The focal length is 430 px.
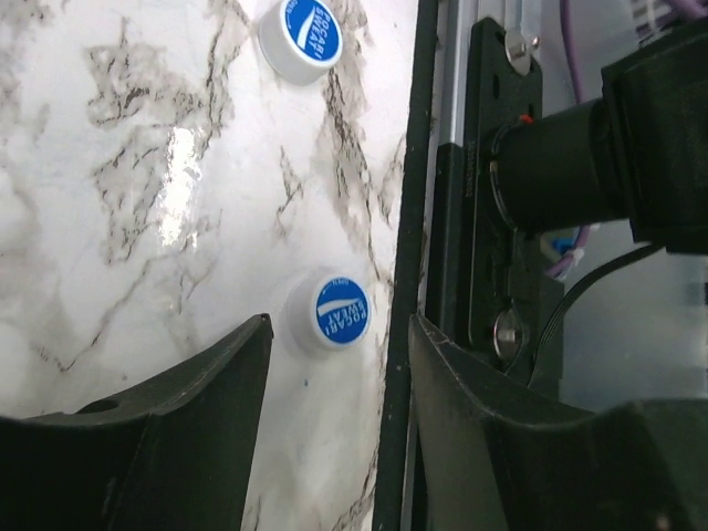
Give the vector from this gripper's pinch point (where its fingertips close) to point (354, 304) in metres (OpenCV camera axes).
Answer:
(0.005, -0.006, 0.016)

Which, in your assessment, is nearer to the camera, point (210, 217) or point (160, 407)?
point (160, 407)

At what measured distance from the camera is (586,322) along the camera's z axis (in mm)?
326

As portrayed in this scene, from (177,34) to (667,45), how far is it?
17.6 centimetres

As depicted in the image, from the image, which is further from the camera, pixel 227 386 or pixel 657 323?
pixel 657 323

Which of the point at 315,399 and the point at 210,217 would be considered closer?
the point at 210,217

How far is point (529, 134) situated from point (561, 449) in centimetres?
21.2

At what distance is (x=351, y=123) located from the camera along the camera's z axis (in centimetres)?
19.2

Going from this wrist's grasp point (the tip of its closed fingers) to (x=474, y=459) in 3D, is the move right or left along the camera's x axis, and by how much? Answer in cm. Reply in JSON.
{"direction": "right", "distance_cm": 2.5}

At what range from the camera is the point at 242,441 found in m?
0.12

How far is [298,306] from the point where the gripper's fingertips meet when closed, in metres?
0.02

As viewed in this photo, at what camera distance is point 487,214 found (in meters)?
0.24

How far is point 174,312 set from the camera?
5.38 inches

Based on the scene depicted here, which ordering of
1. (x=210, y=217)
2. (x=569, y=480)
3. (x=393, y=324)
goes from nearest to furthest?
(x=569, y=480), (x=210, y=217), (x=393, y=324)

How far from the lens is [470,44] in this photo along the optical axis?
0.848ft

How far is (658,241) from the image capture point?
181 mm

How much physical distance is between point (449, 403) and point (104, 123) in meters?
0.12

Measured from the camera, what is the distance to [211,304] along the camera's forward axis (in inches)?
5.70

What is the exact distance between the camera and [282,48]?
0.16m

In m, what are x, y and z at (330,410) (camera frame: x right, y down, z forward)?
(-0.011, 0.056, 0.173)

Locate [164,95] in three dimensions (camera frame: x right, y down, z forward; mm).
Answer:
(-63, -57, 140)

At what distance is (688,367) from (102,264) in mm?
597

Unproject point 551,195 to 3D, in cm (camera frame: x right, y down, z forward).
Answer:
(9.7, -3.8, 21.6)

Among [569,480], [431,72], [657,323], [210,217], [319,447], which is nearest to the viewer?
[569,480]

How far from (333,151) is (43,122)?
3.99 inches

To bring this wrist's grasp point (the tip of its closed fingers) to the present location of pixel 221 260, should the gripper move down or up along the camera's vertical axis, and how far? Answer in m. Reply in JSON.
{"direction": "up", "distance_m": 0.022}

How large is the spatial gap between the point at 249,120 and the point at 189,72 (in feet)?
0.08
